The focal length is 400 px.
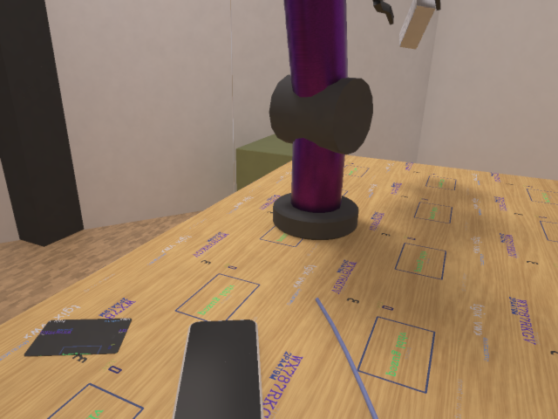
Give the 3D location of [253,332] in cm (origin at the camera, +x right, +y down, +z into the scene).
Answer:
(-2.6, 12.3, 39.9)

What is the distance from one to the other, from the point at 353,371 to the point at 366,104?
1.275ft

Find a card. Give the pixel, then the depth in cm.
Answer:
(79, 337), 39.7 cm

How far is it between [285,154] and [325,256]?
1802 mm

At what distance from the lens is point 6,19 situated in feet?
6.487

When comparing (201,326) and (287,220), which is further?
(287,220)

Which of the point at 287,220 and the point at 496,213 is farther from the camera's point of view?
the point at 496,213

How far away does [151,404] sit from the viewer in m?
0.325

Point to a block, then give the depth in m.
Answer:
(416, 23), 0.749 m

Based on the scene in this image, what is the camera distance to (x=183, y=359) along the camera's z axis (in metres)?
0.363

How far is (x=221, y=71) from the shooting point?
8.885 ft

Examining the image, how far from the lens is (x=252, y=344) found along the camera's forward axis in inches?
15.04

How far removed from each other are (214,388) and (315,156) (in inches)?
14.44

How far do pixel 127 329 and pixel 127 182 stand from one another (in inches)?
95.37

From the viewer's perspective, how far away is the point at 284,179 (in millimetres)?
913

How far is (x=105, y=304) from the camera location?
17.76 inches

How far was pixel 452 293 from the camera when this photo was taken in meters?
0.486

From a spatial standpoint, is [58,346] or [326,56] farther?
[326,56]

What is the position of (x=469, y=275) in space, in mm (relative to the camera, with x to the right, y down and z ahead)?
(253, 87, 528)
